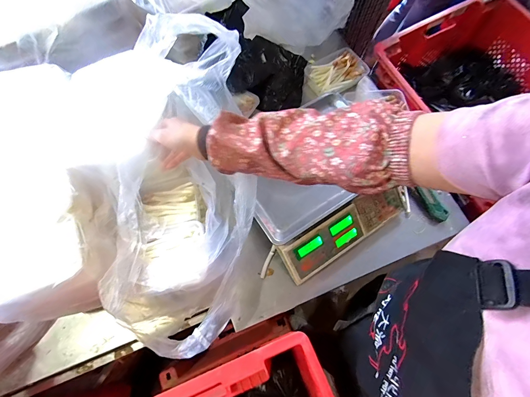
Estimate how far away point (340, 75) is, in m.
0.77
